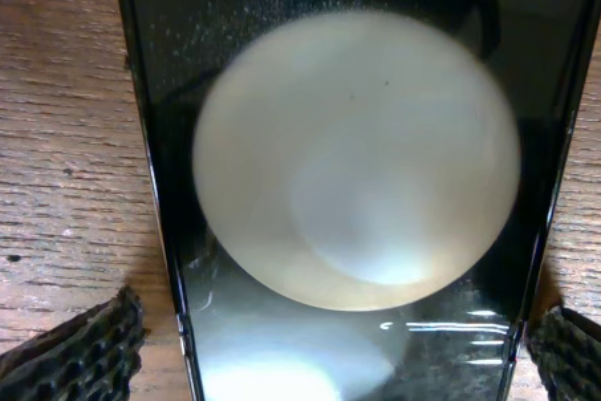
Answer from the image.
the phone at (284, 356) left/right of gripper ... left
